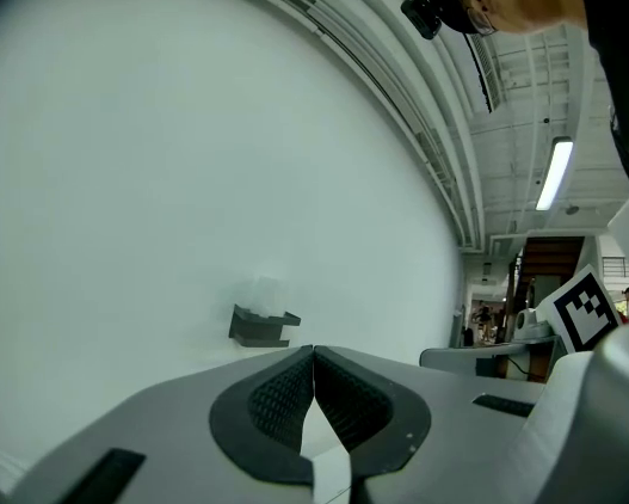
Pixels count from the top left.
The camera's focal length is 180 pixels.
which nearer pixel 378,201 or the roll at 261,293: The roll at 261,293.
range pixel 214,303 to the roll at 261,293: 0.142 m.
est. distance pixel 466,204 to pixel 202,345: 2.879 m.
